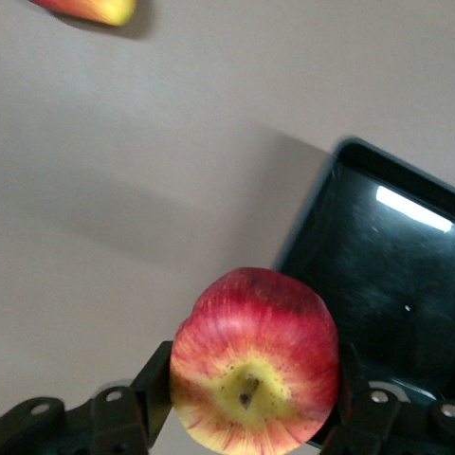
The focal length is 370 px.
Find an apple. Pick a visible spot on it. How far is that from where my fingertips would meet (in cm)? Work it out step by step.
Where the fingertips would meet: pixel (256, 370), depth: about 16.4 cm
Apple: pixel (254, 359), depth: about 12.9 cm
Ahead = object depth - fingertip depth = 12.9 - 16.4 = -3.5 cm
Right of the fingertips: about 0.1 cm
Down from the fingertips: about -1.7 cm
Straight-line distance = sqrt(ahead^2 + right^2 + down^2) = sqrt((-3.5)^2 + 0.1^2 + (-1.7)^2) = 3.9 cm
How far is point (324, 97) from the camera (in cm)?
35.6
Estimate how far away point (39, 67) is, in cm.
35.3
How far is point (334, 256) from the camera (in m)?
0.383
